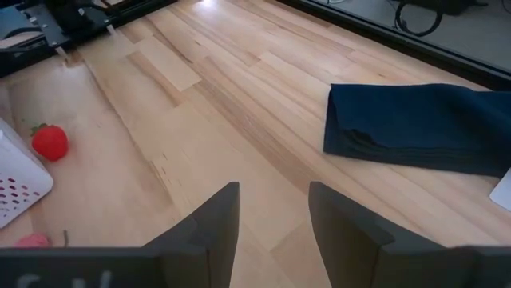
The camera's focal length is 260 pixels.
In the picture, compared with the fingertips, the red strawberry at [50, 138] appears higher.
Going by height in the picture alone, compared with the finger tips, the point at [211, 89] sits higher.
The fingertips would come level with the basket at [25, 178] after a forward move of 0.152 metres.
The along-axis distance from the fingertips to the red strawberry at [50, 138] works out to 0.221 metres.
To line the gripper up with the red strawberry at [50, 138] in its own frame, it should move 0.277 metres left and 0.054 metres down.
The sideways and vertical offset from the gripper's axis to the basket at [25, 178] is 0.259 metres left and 0.077 metres down.
